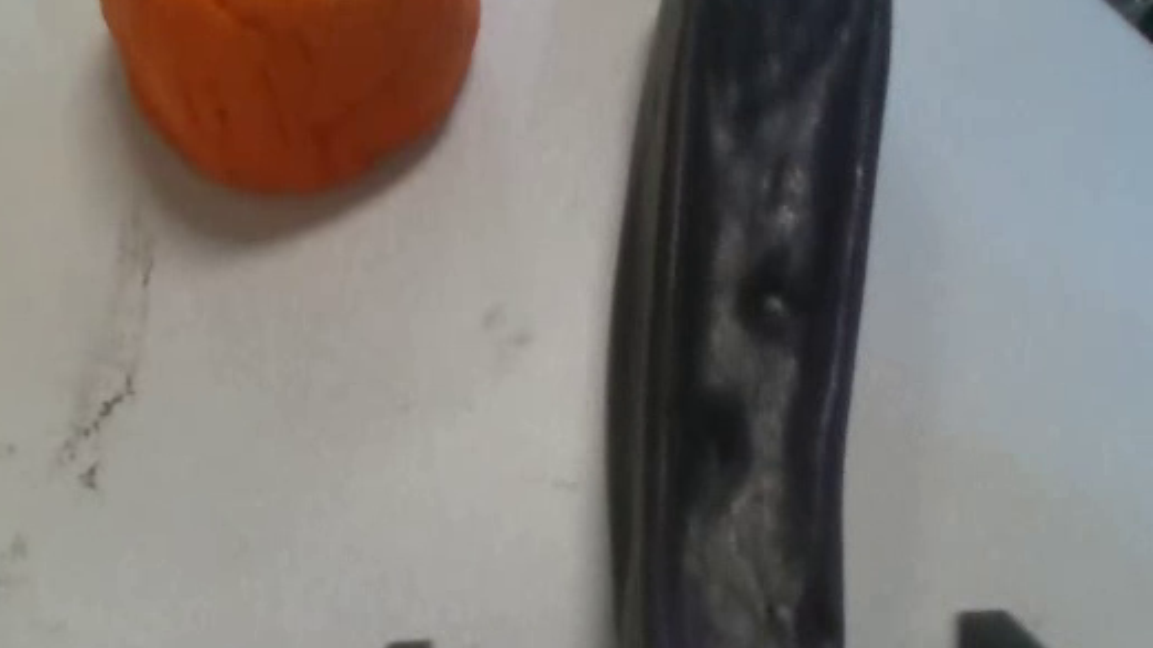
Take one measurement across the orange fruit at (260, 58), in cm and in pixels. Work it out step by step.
True size ≈ 5.9 cm
Endpoints: (122, 58), (470, 58)
Size in pixels = 470 − 122 = 348 px
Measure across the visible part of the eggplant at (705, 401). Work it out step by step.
True size ≈ 3.8 cm
Endpoints: (609, 395), (845, 410)
Size in pixels = √((845 − 609)² + (410 − 395)²) = 236 px
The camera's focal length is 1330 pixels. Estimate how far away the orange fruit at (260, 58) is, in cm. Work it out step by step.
Depth = focal length × true size / size in pixels = 1330 × 5.9 / 348 = 22.5 cm
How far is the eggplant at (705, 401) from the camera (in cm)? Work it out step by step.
Depth = focal length × true size / size in pixels = 1330 × 3.8 / 236 = 21.4 cm
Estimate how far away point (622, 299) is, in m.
0.225
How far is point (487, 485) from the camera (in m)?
0.221
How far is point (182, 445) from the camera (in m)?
0.221
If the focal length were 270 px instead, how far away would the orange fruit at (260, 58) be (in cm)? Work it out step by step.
Depth = focal length × true size / size in pixels = 270 × 5.9 / 348 = 4.6 cm
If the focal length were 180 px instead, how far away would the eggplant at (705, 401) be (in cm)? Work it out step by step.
Depth = focal length × true size / size in pixels = 180 × 3.8 / 236 = 2.9 cm
